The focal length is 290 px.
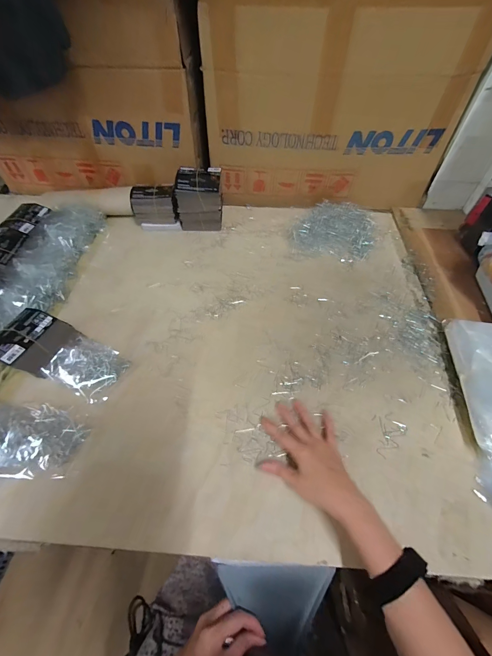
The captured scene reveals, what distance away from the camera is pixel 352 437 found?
0.451m

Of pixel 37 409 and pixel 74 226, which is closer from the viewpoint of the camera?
pixel 37 409

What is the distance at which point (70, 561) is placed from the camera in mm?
895

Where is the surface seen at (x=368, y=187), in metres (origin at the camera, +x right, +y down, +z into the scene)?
(0.324, -0.373, 0.773)

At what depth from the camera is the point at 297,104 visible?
2.058 ft

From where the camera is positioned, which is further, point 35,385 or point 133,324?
point 133,324

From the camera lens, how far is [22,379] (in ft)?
1.628

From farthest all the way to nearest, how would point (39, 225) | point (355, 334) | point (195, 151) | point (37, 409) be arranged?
point (195, 151) → point (39, 225) → point (355, 334) → point (37, 409)

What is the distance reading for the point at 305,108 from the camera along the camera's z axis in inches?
24.84

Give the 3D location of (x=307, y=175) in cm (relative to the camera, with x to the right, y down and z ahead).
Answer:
(15.9, -39.3, 75.5)

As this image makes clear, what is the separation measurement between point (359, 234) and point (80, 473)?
731mm

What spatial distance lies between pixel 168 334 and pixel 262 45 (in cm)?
57.9

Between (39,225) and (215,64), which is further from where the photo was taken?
(39,225)

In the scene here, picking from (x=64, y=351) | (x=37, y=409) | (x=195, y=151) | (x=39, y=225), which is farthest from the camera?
(x=195, y=151)

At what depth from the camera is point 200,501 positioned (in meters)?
0.395

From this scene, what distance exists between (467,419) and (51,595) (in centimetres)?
117.2

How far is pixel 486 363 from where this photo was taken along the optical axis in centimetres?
48.6

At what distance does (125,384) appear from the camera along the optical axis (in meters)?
0.494

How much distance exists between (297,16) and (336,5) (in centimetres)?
6.6

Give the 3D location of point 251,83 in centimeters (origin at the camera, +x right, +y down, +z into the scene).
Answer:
(1.2, -50.8, 60.7)

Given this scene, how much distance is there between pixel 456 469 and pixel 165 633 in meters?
0.496

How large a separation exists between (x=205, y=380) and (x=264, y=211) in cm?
53.5

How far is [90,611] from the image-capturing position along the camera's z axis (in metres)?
0.815
